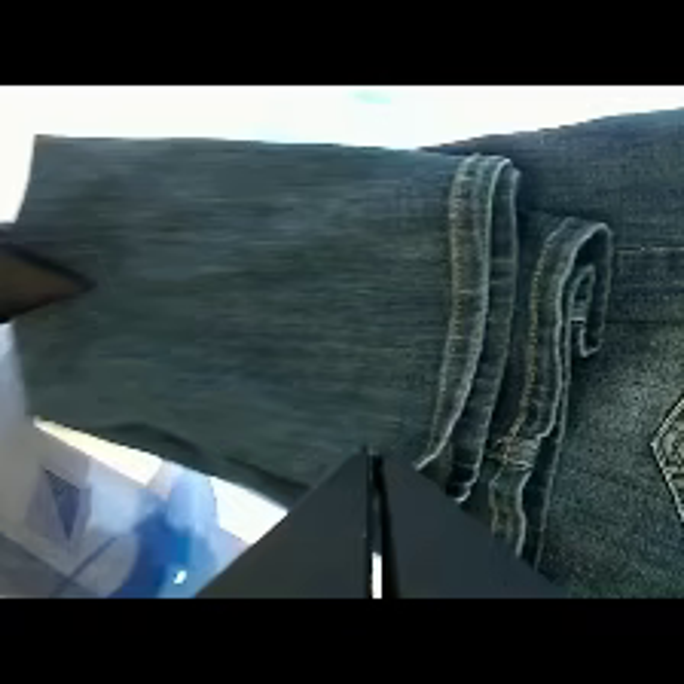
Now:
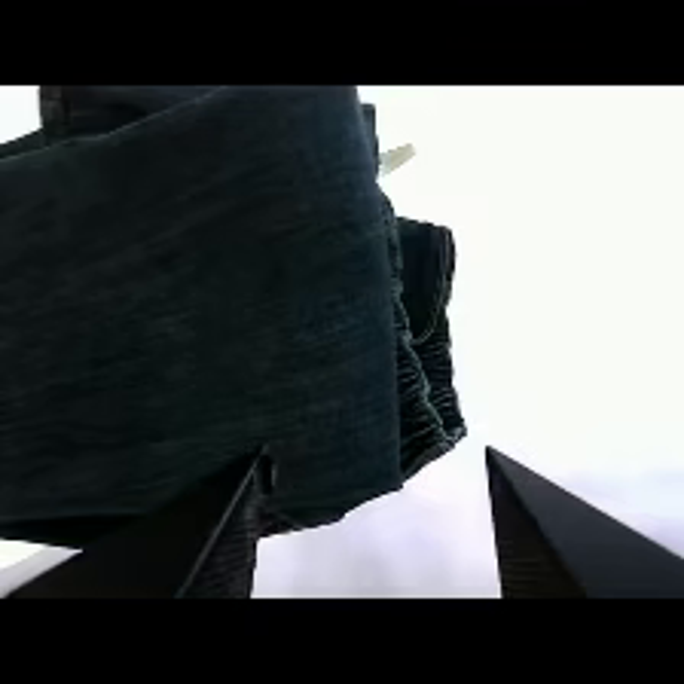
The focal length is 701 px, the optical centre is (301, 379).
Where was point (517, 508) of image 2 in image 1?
on the gripper
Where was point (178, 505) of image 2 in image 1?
on the gripper
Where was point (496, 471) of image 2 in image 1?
on the gripper
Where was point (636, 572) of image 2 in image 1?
on the gripper
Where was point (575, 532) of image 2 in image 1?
on the gripper
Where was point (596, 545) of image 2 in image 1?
on the gripper
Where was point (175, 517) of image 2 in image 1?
on the gripper
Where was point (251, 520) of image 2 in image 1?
on the gripper
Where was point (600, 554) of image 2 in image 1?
on the gripper
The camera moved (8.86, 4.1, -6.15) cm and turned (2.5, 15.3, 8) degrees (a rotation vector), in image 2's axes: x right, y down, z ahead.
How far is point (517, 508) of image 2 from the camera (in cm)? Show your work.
In image 1: it moves with the camera, so can't triangulate
Estimated depth ≈ 13.5 cm
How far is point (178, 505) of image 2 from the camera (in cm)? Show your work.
In image 1: it moves with the camera, so can't triangulate
Estimated depth ≈ 13.0 cm
